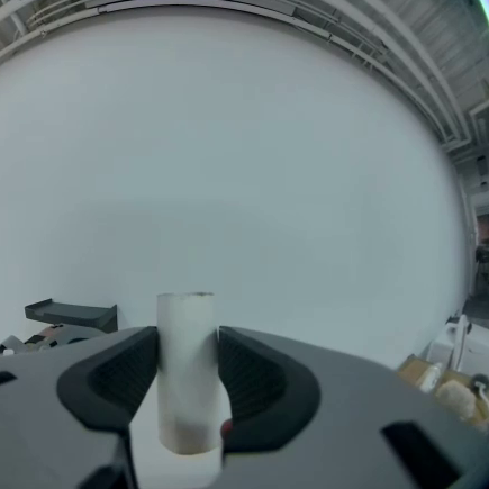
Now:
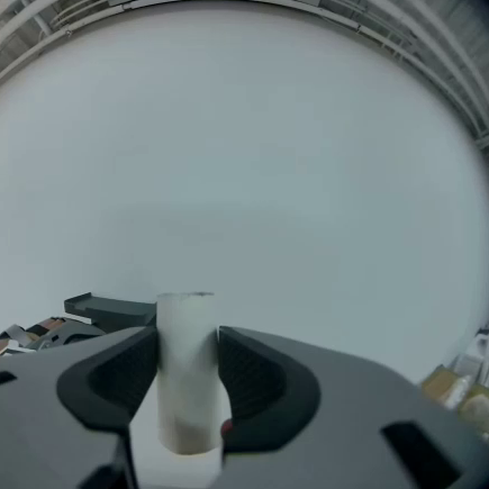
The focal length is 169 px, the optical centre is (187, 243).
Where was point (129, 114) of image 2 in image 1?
[90, 121]
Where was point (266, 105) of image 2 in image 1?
[223, 112]
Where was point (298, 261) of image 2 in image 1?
[249, 262]
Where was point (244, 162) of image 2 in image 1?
[196, 169]
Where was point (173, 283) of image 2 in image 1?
[128, 287]
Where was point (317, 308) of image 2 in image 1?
[271, 307]
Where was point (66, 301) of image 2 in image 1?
[27, 307]
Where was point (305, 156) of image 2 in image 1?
[257, 162]
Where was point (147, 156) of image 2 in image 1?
[104, 164]
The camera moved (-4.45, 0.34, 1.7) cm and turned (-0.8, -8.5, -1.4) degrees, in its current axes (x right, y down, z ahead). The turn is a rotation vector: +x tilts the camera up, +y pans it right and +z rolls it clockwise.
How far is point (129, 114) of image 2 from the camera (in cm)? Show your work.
Same point in image 1: (90, 121)
Lens distortion: too large to triangulate
Depth: about 37.3 cm
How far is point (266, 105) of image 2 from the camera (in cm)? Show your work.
Same point in image 1: (223, 112)
Lens distortion: too large to triangulate
Depth: about 33.7 cm
